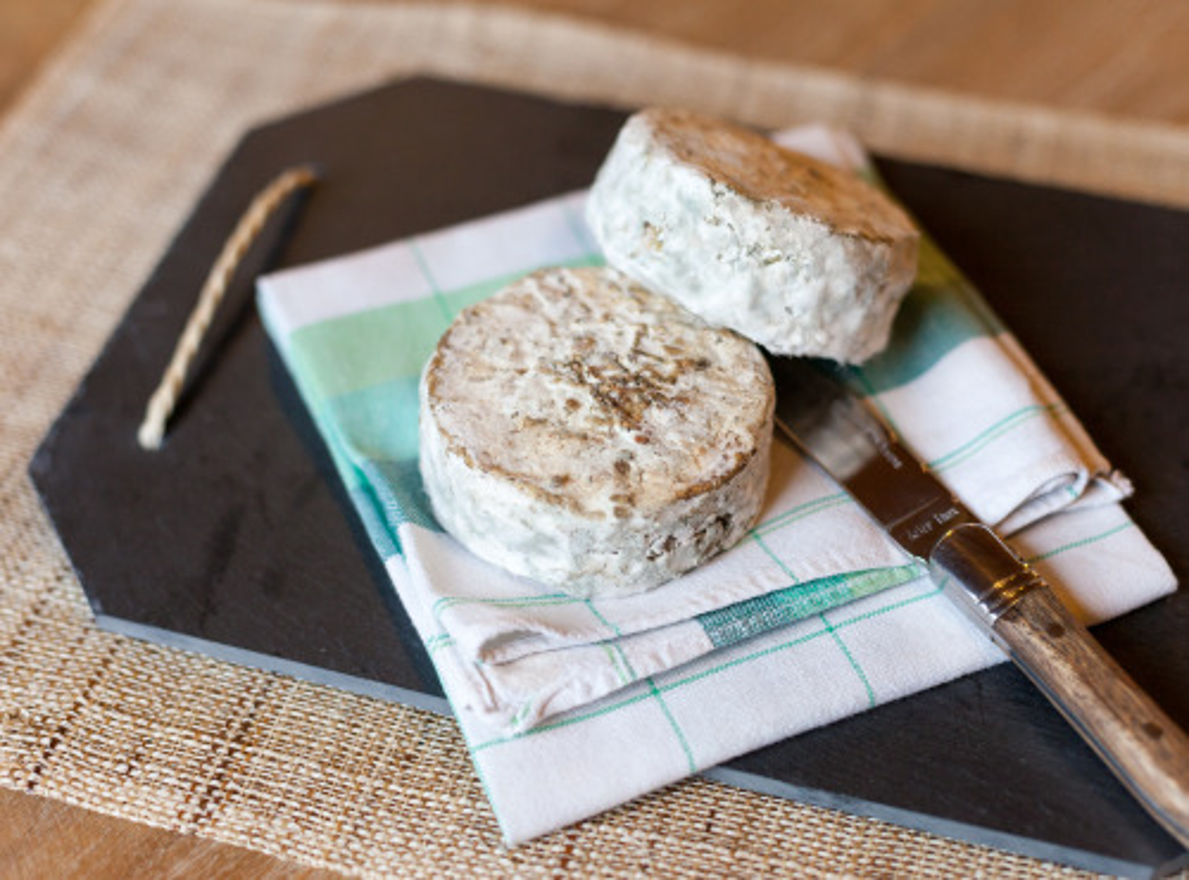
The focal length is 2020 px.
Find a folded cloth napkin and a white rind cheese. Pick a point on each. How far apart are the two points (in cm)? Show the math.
Folded cloth napkin: at (738, 607), depth ≈ 44.4 cm
White rind cheese: at (593, 434), depth ≈ 43.6 cm
Difference across the image ≈ 5.0 cm
Depth difference = 44.4 − 43.6 = 0.8 cm
Total distance = √(difference across the image² + depth difference²) = √(5.0² + 0.8²) = 5.1 cm
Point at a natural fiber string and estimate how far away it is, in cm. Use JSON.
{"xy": [215, 298], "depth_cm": 52.7}
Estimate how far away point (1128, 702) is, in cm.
41.4
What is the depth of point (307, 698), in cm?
45.0
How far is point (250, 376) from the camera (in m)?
0.517
